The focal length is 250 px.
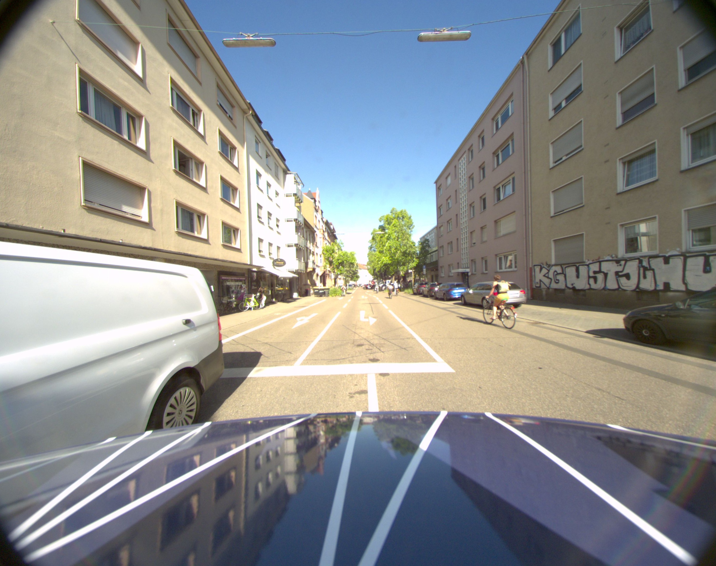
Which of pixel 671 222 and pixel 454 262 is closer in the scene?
pixel 671 222

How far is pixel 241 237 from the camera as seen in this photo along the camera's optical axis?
17.3 meters

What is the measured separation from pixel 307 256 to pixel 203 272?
82.8 ft

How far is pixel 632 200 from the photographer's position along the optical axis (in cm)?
1004

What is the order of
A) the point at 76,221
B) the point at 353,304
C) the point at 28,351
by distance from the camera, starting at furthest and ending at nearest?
the point at 353,304 → the point at 76,221 → the point at 28,351

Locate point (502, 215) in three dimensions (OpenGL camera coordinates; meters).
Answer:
(10.95, 5.39, -19.27)

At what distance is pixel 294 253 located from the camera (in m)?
27.5

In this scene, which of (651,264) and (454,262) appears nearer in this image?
(651,264)

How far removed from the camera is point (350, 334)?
27.2 feet

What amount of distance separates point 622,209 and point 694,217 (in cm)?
238

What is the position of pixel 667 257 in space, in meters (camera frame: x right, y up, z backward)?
(10.94, 0.98, -8.93)

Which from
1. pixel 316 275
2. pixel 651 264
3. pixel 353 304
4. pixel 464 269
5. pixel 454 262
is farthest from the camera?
pixel 316 275

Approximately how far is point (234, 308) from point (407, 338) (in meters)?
11.5

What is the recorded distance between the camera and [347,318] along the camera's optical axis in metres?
12.3

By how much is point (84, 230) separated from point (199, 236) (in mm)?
5890

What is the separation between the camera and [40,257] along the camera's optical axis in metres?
6.50

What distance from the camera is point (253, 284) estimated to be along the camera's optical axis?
19.0 m

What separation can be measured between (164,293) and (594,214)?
53.0 ft

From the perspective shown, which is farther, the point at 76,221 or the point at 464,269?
the point at 464,269

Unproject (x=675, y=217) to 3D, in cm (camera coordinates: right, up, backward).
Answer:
(1091, 236, -867)

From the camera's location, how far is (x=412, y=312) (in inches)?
542

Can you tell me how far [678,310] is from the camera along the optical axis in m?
5.12

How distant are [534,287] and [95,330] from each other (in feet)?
63.0
